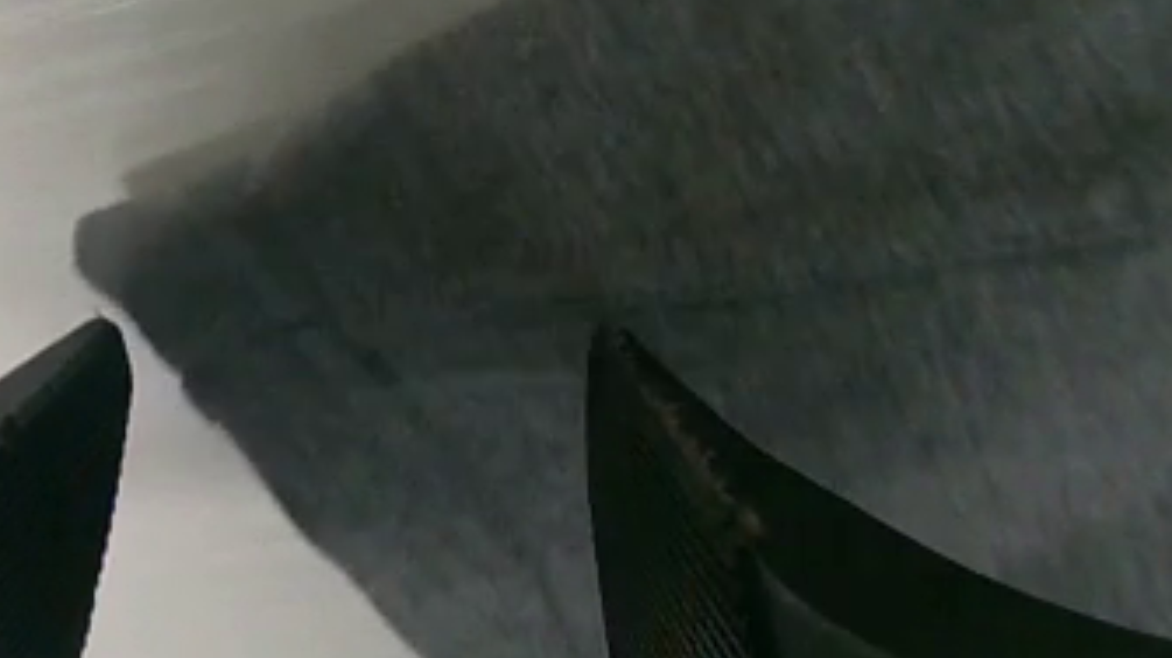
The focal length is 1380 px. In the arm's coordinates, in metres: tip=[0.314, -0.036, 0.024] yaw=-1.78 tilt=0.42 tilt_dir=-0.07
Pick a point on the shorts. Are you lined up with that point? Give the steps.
Shorts: at (963, 117)
Spot straight below the gripper: (359, 283)
Offset right in the image ≈ 0.064 m
Offset up in the image ≈ 0.025 m
Image right, in the arm's axes = (cos(yaw), sin(yaw)) = (cos(-1.78), sin(-1.78)) = (-0.208, -0.978)
Image up, in the arm's axes = (-sin(yaw), cos(yaw)) = (0.978, -0.208)
Move = offset right * image right + offset up * image up = 0.064 * (-0.208, -0.978) + 0.025 * (0.978, -0.208) = (0.011, -0.068) m
Target = tip + move = (0.314, -0.036) + (0.011, -0.068) = (0.325, -0.104) m
Distance to move = sqrt(0.011^2 + (-0.068)^2) = 0.069 m
Lined up (within 0.02 m)? 0.069 >= 0.02, so no
